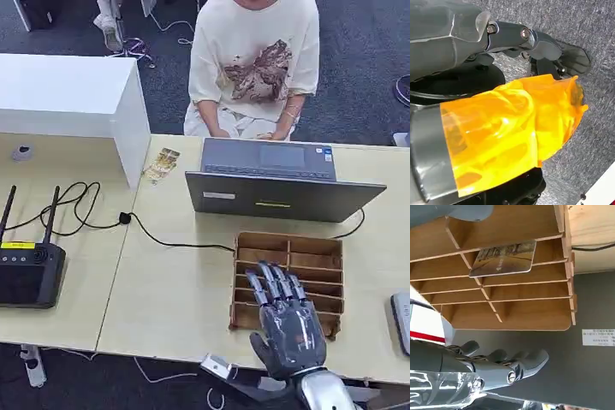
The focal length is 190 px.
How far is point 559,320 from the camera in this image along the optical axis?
25.4cm

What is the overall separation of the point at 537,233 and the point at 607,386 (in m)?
0.235

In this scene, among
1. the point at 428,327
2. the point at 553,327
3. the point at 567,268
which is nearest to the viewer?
the point at 567,268

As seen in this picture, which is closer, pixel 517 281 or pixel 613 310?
pixel 517 281

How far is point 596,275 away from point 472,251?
0.276 meters

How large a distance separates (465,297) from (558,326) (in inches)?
5.29

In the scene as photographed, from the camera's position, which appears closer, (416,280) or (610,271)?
(416,280)

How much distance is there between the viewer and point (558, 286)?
22.3 centimetres

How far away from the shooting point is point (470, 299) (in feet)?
0.843

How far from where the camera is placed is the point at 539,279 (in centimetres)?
20.2

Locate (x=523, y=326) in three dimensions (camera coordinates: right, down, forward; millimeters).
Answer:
(15, 28, 270)

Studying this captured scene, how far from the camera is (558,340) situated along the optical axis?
12.94 inches

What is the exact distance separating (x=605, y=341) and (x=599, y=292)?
0.098 meters

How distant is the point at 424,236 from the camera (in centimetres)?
21.4

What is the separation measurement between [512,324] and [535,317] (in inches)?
1.46

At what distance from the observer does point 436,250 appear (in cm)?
20.0

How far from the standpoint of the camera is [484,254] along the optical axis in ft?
0.575

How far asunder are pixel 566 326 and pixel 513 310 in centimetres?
8.0

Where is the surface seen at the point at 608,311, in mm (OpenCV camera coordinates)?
(165, 8, 329)

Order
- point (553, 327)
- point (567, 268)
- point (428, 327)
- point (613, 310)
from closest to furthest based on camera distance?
point (567, 268) < point (553, 327) < point (613, 310) < point (428, 327)

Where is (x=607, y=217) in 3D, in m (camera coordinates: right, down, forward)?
(0.116, -0.112, 0.237)

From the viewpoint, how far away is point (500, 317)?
270mm

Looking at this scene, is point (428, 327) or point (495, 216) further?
point (428, 327)
